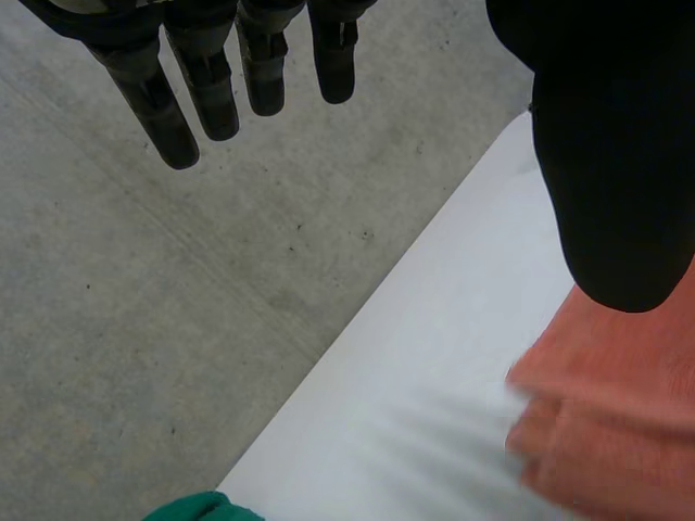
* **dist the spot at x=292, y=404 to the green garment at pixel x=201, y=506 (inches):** 7.5
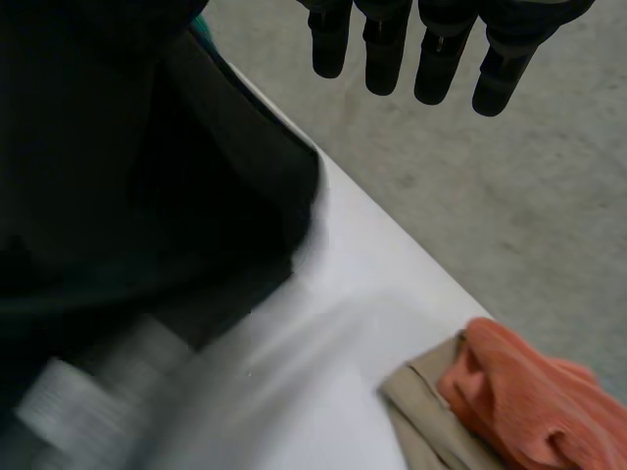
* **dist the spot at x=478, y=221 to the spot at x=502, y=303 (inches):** 5.9
